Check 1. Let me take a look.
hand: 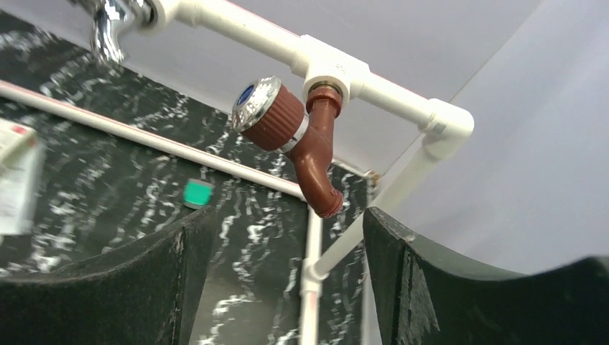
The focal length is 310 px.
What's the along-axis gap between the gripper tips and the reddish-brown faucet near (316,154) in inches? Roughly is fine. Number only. 2
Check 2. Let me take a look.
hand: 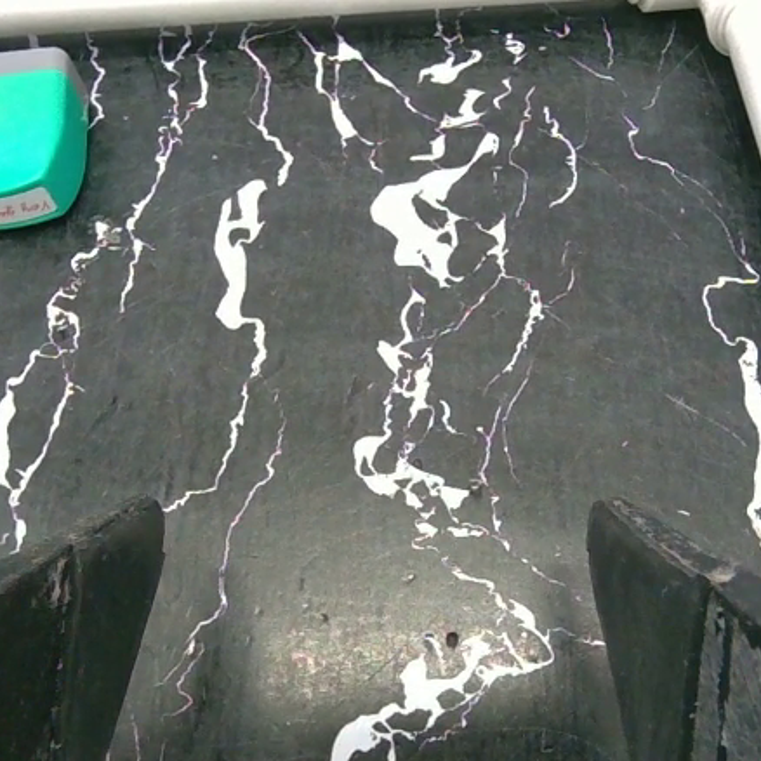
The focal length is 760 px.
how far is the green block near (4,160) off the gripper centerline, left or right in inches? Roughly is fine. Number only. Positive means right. -4
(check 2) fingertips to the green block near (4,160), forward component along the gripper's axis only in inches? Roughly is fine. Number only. 4
